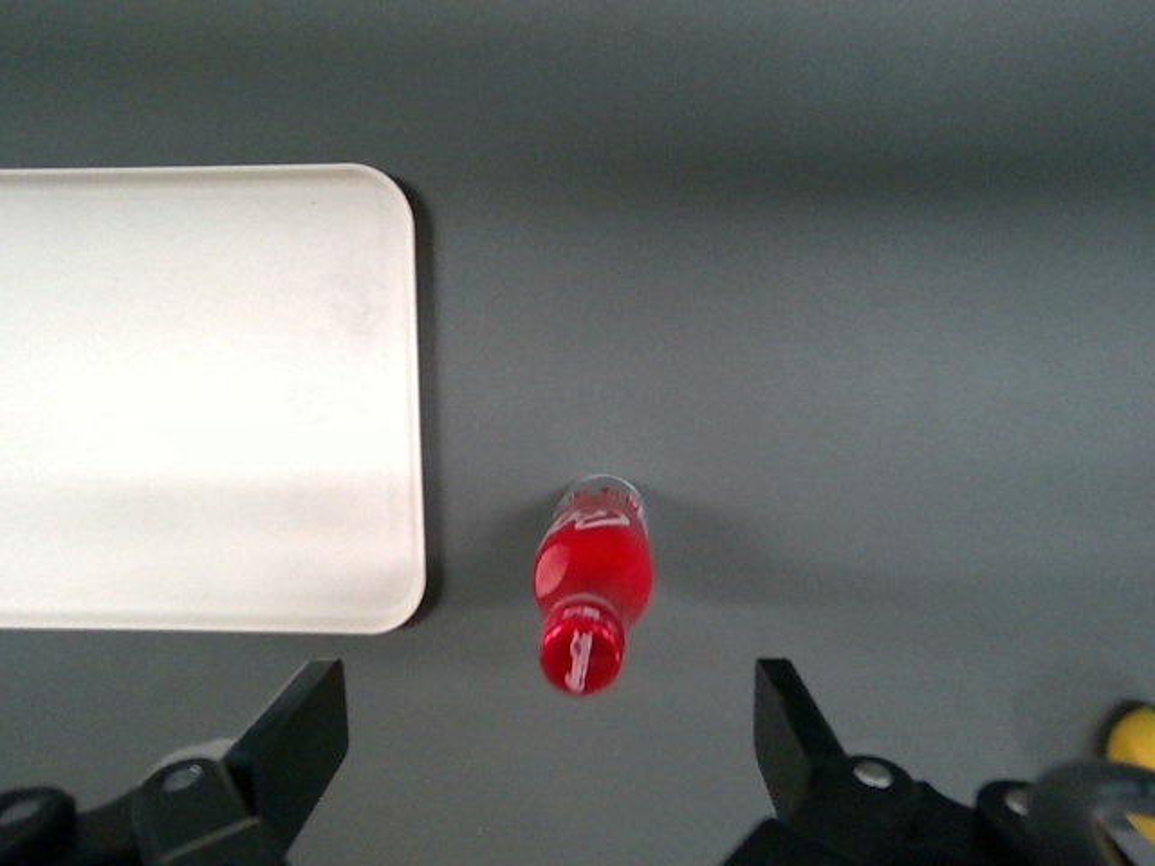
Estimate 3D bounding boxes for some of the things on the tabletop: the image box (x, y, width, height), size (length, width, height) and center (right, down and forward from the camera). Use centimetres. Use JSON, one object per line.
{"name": "red soda bottle", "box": [532, 474, 119, 221], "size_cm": [4.5, 4.0, 18.1], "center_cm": [0.8, 5.0, 31.2]}

